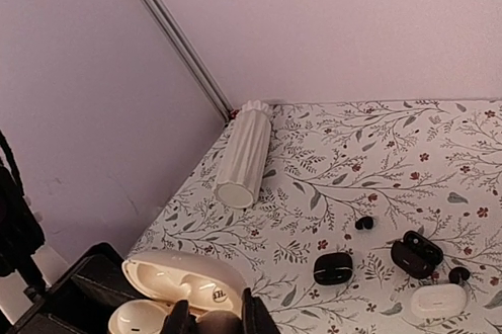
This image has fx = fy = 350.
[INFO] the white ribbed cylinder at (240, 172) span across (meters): 0.075
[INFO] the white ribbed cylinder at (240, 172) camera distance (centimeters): 59.0
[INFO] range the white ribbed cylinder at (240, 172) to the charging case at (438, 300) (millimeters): 377
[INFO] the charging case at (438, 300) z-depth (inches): 11.5
